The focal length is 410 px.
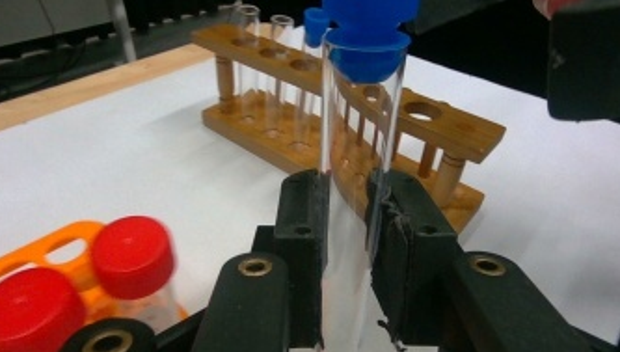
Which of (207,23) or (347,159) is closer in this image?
(347,159)

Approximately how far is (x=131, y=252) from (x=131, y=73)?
456 millimetres

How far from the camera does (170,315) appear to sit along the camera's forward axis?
10.5 centimetres

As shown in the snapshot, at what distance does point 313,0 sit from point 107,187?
1124 millimetres

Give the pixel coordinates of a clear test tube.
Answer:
[350,198]

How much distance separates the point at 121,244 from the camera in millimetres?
103

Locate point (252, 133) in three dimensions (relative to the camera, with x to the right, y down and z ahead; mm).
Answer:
(-48, -36, 342)

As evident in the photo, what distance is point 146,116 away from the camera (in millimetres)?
384

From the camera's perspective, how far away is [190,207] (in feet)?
0.952

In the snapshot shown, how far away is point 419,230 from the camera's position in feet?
0.241

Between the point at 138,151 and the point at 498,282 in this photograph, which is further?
the point at 138,151

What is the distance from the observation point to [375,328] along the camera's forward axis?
0.725ft

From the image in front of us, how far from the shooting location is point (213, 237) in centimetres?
26.9

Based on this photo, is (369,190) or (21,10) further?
(21,10)

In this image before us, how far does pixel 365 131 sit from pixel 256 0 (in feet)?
5.048

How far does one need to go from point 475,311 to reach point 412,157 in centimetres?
29.5

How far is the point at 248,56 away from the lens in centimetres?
29.5

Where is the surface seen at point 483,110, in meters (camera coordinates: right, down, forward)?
(0.180, -0.068, 0.422)
